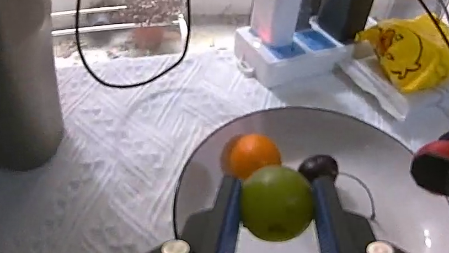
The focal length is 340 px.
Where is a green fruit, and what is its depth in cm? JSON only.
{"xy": [275, 195], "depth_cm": 11.4}
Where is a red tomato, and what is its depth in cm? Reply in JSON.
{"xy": [447, 148], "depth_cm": 15.9}
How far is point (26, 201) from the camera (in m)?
0.173
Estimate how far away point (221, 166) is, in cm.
21.4
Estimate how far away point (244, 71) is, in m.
0.326
